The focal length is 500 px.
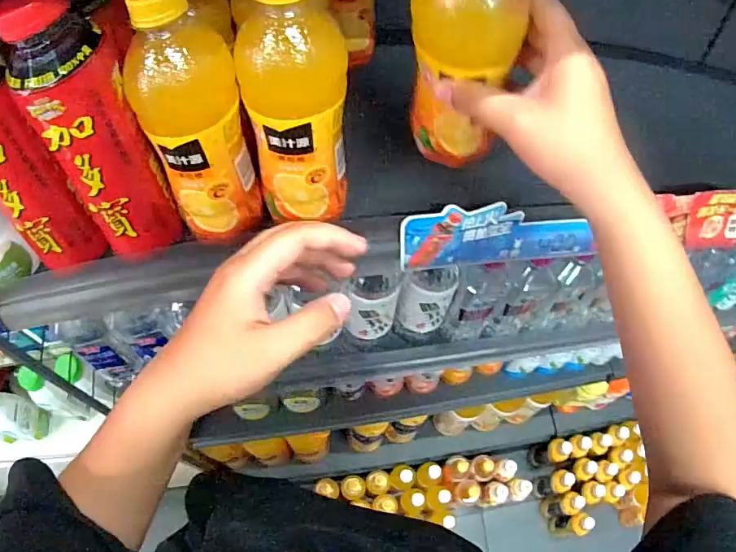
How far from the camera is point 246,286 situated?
0.260m

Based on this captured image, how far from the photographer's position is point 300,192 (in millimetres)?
336

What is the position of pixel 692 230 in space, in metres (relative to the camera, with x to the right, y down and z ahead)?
(0.331, -0.059, 0.434)

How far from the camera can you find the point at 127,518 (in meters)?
0.283

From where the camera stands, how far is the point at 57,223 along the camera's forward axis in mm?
308

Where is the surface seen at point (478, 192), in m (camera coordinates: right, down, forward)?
(0.088, -0.068, 0.390)

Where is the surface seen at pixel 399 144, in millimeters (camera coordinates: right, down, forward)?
(27, -112, 416)

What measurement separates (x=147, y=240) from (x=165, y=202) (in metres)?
0.033

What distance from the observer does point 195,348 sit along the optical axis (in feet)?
0.852

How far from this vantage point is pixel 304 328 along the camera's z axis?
10.16 inches

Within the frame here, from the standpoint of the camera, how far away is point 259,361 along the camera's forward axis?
0.253 metres

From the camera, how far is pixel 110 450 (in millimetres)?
266

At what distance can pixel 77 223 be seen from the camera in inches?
12.53
